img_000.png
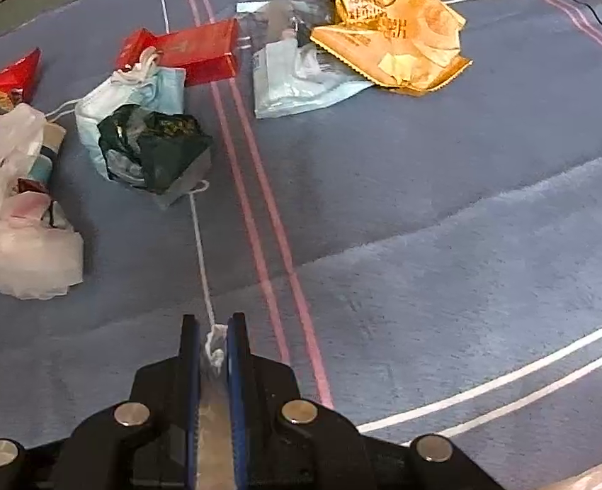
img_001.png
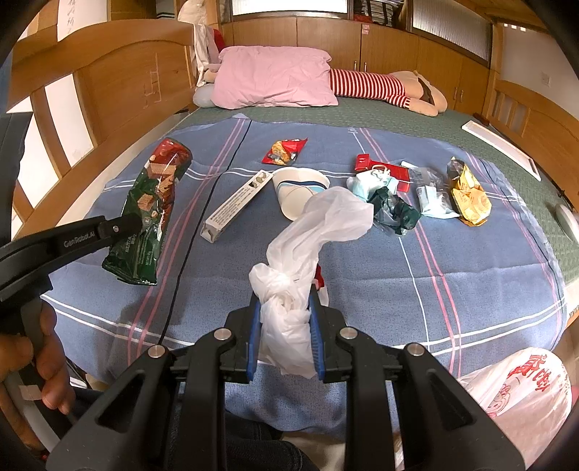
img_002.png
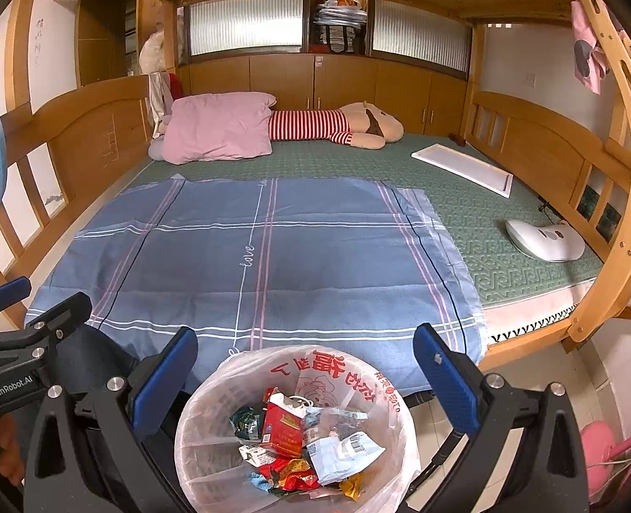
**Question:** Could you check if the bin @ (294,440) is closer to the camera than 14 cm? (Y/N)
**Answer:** N

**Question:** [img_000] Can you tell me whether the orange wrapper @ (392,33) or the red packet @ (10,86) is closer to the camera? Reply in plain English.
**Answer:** Should be the orange wrapper.

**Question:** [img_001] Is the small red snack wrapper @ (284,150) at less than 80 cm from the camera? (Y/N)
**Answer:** Y

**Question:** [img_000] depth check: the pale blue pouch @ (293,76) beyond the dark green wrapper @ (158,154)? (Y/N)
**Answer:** Y

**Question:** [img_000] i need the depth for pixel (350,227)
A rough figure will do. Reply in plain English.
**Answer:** 23 cm, roughly.

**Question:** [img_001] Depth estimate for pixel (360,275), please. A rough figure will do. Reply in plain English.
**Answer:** 24 cm.

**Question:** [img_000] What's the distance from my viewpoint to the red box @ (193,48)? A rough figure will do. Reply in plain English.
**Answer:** 31 cm or so.

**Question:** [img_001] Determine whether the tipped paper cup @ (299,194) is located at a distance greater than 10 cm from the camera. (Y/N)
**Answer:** Y

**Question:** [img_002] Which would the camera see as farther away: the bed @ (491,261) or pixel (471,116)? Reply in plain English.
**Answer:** Farther: pixel (471,116)

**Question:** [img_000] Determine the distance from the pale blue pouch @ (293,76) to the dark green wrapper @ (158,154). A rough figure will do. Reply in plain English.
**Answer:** They're about 11 cm apart.

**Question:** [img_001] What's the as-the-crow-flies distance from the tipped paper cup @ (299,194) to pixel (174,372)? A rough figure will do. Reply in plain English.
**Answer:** That's roughly 25 cm.

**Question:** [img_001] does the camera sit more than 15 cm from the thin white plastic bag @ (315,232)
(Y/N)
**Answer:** N

